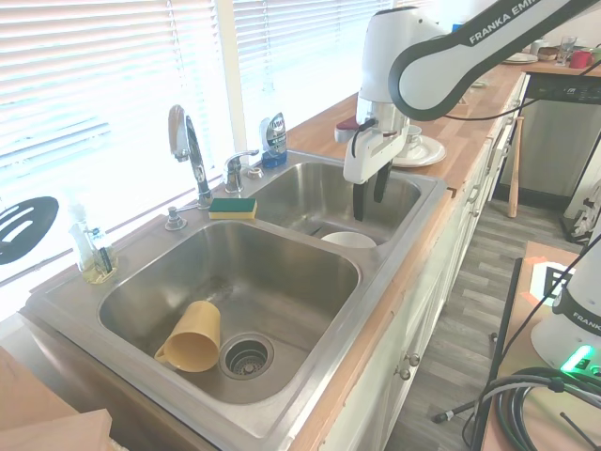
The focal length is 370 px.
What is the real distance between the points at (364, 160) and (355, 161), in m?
0.01
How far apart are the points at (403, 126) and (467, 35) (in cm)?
20.2
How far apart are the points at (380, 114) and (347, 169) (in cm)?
10.4
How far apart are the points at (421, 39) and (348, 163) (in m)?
0.21
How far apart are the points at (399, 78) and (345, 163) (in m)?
0.17
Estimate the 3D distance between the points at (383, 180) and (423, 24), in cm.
29.0
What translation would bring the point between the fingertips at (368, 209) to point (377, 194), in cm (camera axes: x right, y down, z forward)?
2.1, -3.2, 2.0
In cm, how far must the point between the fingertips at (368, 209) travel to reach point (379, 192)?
4.7
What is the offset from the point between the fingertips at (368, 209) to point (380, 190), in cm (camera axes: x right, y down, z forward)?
2.7, -3.9, 1.1
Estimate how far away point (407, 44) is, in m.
0.56
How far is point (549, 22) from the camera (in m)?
0.41
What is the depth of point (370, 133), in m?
0.62
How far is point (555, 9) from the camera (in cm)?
40.4
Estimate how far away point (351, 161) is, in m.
0.61
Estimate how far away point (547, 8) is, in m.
0.41
